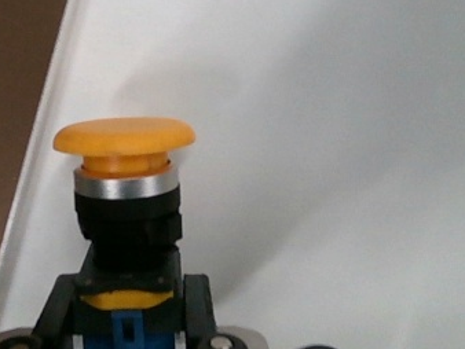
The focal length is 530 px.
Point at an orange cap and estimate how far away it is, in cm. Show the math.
Location: (119, 147)
Endpoints: (58, 150), (190, 143)
Size in pixels = √((190 − 58)² + (150 − 143)²) = 132 px
Physical size ≈ 3.6 cm
Distance = focal length × physical size / size in pixels = 530 × 3.6 / 132 = 14.5 cm
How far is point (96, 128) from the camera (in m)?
0.150
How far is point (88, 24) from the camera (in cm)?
19.8
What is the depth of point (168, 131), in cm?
14.6
